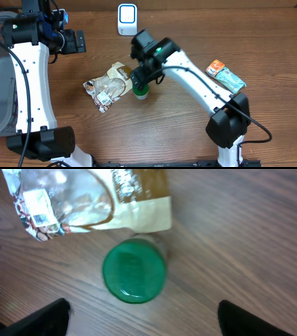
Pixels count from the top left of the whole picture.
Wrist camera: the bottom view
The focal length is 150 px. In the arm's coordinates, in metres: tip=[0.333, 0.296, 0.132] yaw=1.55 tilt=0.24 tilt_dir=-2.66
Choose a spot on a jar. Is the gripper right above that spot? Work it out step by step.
Jar: pixel (134, 276)
Spot straight below the gripper: (153, 276)
Offset right in the picture ~ -0.019 m
Offset up in the picture ~ -0.002 m
Picture right, in the arm's axes = (cos(yaw), sin(yaw)) = (cos(1.55), sin(1.55)) = (0.021, 1.000)
Picture up, in the arm's axes = (-sin(yaw), cos(yaw)) = (-1.000, 0.021)
Move = offset right * picture right + offset up * picture up = -0.019 * (0.021, 1.000) + (-0.002) * (-1.000, 0.021) = (0.002, -0.019) m
Goal = tip + move = (0.333, 0.296) + (0.002, -0.019) = (0.335, 0.277) m
Length of the move = sqrt(0.002**2 + (-0.019)**2) = 0.019 m
Lined up (within 0.02 m)? 0.019 < 0.02, so yes
